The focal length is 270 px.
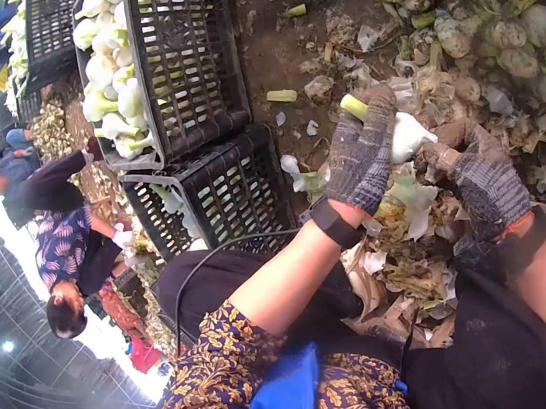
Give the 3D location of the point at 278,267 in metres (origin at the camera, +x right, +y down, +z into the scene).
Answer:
(0.005, 0.060, 0.251)

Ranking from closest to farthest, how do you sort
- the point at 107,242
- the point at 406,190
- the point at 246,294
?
1. the point at 246,294
2. the point at 406,190
3. the point at 107,242

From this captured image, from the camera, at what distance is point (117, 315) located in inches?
89.55

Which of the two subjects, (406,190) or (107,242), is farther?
(107,242)

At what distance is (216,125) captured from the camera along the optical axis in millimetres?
460

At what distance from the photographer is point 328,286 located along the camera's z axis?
45.4cm

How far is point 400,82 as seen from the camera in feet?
1.029

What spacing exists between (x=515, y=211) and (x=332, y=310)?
0.352 meters

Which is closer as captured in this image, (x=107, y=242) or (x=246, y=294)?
(x=246, y=294)

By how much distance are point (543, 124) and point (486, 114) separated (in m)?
0.089

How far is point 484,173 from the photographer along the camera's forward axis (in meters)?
0.169

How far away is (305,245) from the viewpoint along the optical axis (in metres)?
0.247

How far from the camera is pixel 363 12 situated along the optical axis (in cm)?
31.4

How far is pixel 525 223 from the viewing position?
5.92 inches

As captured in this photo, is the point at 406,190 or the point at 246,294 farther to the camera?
the point at 406,190

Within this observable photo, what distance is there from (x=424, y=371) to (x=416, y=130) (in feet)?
0.844

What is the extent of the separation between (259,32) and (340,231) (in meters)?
0.414

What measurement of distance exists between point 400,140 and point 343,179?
0.223 feet

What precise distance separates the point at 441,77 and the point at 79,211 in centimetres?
133.6

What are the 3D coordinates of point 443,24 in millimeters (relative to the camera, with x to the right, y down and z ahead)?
(184, -216, 210)

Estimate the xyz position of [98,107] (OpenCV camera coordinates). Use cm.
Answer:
(-34.3, -19.1, 41.4)

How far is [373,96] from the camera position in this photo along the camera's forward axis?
8.71 inches

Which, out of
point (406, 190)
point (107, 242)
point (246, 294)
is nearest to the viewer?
point (246, 294)
